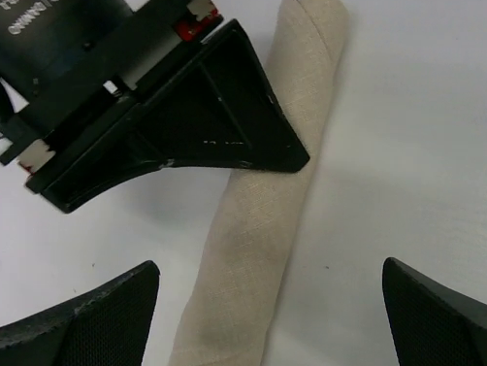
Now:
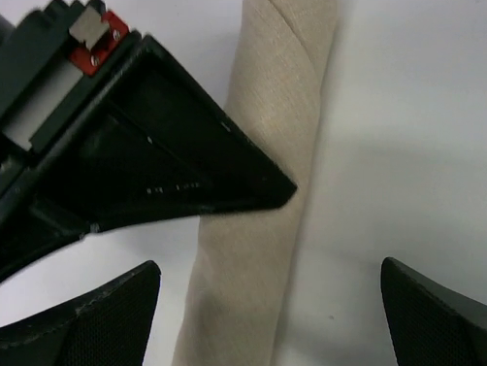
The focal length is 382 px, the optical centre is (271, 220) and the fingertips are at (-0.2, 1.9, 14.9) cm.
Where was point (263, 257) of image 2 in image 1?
[279, 210]
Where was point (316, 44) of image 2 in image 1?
[334, 50]
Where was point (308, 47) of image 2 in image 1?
[329, 51]
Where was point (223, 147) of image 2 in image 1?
[264, 115]
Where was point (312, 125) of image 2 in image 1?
[326, 111]
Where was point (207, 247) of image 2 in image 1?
[234, 195]
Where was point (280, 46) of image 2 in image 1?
[311, 46]
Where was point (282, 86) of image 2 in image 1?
[309, 77]
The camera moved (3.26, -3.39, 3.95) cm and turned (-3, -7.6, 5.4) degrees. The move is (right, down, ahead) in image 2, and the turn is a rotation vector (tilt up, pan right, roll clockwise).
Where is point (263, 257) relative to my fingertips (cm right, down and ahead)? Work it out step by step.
Same point in image 1: (279, 210)
Lens distortion: small
Corrected for the turn = (279, 210) rotated by (3, 7.6, -5.4) degrees = (328, 187)
Shift in y = 187 - 257 = -70 px
Pixels from centre = 187 - 220 = -33 px
Depth = (focal length * move down - pixels from centre * move ahead) / shift = (382 * (-3.39) - (-33) * 3.95) / (-70) = (-1294.98 - (-130.35)) / (-70) = -1164.63 / (-70) = 16.6 cm
Right of the camera = (x - centre x) * depth / focal length = (263 - 271) * 16.6 / 382 = -0.3 cm
Down from the camera = (y - centre y) * depth / focal length = (257 - 220) * 16.6 / 382 = 1.6 cm
Offset = (right, down, depth) - fingertips = (-0.3, 1.6, 16.6) - (-0.2, 1.9, 14.9) = (-0.1, -0.3, 1.7) cm
Is that point where the fingertips would close? maybe
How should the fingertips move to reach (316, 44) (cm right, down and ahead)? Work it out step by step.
Same point in image 1: (334, 50)
Lens distortion: small
Corrected for the turn = (334, 50) rotated by (3, 7.6, -5.4) degrees = (371, 12)
Shift in x = 371 - 316 = 55 px
Pixels from centre = 371 - 271 = 100 px
Depth = (focal length * move right - pixels from centre * move ahead) / shift = (382 * 3.26 - 100 * 3.95) / 55 = (1245.32 - 395) / 55 = 850.32 / 55 = 15.5 cm
Right of the camera = (x - centre x) * depth / focal length = (316 - 271) * 15.5 / 382 = 1.8 cm
Down from the camera = (y - centre y) * depth / focal length = (44 - 220) * 15.5 / 382 = -7.1 cm
Offset = (right, down, depth) - fingertips = (1.8, -7.1, 15.5) - (-0.2, 1.9, 14.9) = (2.0, -9.0, 0.6) cm
Is that point where the fingertips would close? no
